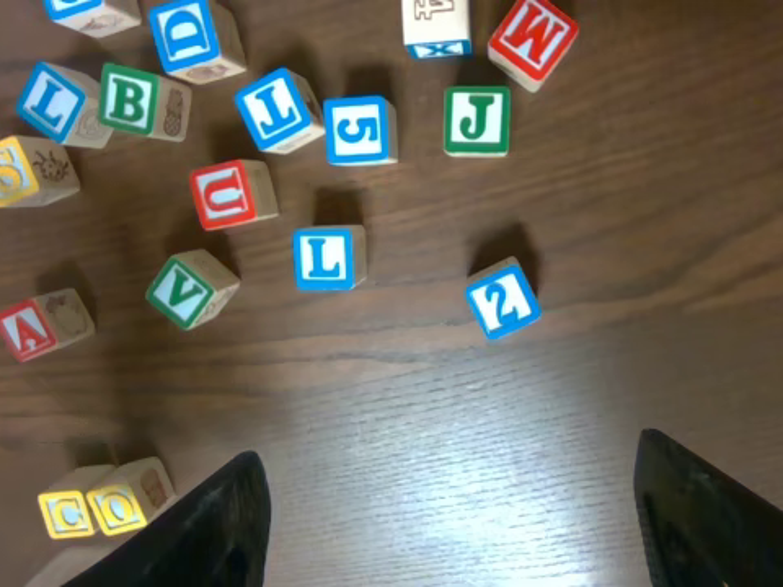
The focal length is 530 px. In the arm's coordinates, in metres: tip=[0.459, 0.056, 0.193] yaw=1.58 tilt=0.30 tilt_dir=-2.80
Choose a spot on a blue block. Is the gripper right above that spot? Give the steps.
Blue block: pixel (499, 295)
Spot straight below the gripper: (472, 313)
Error right in the picture ≈ 0.013 m
Error up in the picture ≈ 0.009 m
Picture right, in the arm's axes = (cos(yaw), sin(yaw)) = (cos(1.58), sin(1.58)) = (-0.009, 1.000)
Picture up, in the arm's axes = (-sin(yaw), cos(yaw)) = (-1.000, -0.009)
Move = error right × picture right + error up × picture up = 0.013 × (-0.009, 1.000) + 0.009 × (-1.000, -0.009) = (-0.009, 0.013) m
New position = tip + move = (0.459, 0.056) + (-0.009, 0.013) = (0.450, 0.069) m
Length of the move = √((-0.009)² + 0.013²) = 0.016 m
Lined up (within 0.02 m)? 0.016 < 0.02, so yes
